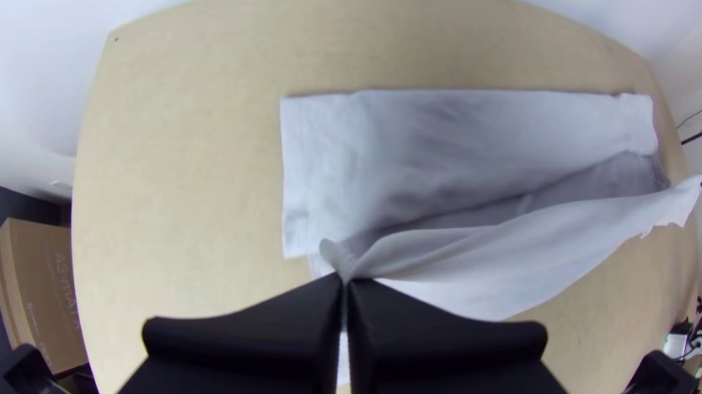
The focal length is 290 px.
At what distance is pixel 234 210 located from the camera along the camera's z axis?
0.759ft

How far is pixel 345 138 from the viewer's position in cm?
25.1

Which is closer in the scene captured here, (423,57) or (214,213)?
(214,213)

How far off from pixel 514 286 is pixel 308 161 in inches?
8.67

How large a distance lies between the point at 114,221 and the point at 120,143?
83mm

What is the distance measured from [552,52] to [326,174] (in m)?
0.389

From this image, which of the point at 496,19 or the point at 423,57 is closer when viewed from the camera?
the point at 423,57

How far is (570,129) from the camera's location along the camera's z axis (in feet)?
0.942

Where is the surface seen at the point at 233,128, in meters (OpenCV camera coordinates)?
(-0.106, -0.063, 0.246)

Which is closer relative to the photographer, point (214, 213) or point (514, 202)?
point (214, 213)

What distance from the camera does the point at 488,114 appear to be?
0.274 m

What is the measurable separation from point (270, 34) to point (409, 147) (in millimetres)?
191

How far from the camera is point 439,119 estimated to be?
0.869ft

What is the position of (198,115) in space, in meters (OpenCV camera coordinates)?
(-0.146, -0.079, 0.246)

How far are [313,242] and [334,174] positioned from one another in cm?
5.9

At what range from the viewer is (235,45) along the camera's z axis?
0.265m

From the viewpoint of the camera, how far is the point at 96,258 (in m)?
0.206

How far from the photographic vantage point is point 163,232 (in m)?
0.221

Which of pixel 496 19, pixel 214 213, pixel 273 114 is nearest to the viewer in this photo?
pixel 214 213

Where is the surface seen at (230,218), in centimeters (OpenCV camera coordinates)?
(-10.1, 1.8, 23.0)

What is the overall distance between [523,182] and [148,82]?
0.416m

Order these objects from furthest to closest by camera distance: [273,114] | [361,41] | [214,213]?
[361,41] > [273,114] > [214,213]

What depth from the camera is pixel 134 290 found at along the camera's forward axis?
206 mm
